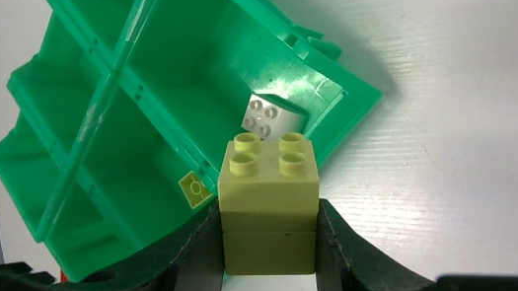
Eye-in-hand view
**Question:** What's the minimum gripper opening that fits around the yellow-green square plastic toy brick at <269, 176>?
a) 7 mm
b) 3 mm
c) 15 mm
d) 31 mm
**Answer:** d) 31 mm

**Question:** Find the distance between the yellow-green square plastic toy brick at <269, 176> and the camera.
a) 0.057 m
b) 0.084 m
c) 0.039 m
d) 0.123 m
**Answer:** d) 0.123 m

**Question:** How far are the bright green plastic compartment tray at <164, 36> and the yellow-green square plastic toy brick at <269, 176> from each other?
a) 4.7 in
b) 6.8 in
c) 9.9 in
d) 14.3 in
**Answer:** c) 9.9 in

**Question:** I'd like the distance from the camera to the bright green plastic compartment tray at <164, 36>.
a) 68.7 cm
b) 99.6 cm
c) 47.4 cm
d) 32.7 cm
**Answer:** d) 32.7 cm

